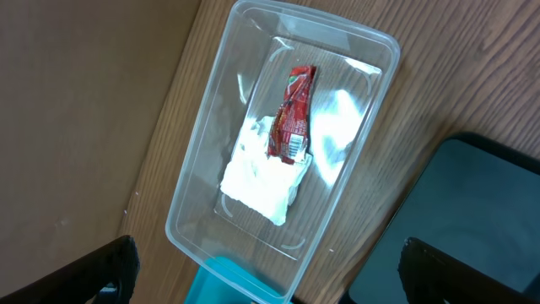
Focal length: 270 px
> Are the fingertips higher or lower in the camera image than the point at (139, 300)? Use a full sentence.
The fingertips are higher in the camera image.
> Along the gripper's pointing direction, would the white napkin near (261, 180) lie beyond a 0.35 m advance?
nope
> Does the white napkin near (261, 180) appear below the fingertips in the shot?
Nope.
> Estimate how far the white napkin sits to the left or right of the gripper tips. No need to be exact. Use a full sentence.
The arm's lateral step to align the jaws with the white napkin is 0.01 m to the left.
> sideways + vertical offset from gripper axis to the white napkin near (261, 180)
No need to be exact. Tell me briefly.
Go 0.01 m to the left and 0.14 m down.
